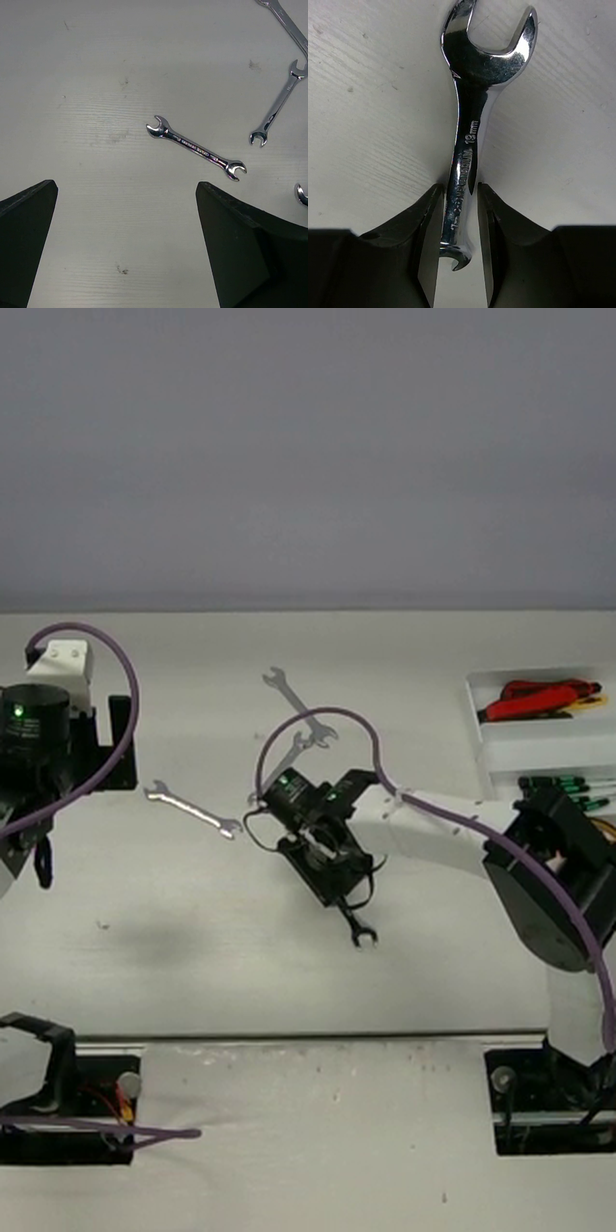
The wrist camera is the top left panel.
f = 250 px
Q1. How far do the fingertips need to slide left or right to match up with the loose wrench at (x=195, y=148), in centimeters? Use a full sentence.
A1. The TCP must translate sideways to align with the loose wrench at (x=195, y=148), by 9.3 centimeters to the right.

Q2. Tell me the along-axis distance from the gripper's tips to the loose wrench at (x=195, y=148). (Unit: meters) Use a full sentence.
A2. In the pointing direction, the distance still to close between the jaws and the loose wrench at (x=195, y=148) is 0.158 meters.

